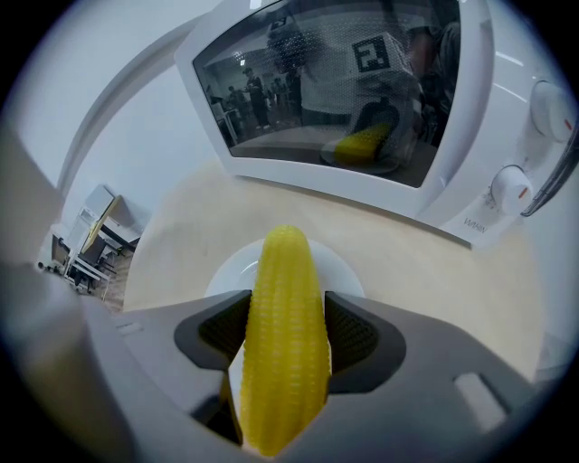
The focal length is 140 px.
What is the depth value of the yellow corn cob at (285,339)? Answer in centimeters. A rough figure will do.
7 cm
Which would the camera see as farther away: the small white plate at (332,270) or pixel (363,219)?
pixel (363,219)
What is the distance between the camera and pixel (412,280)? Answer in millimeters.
106 mm
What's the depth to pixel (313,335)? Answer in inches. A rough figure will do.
3 in
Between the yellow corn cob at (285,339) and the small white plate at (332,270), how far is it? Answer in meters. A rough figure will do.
0.07 m
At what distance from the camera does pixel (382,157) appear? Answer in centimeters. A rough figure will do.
11 cm
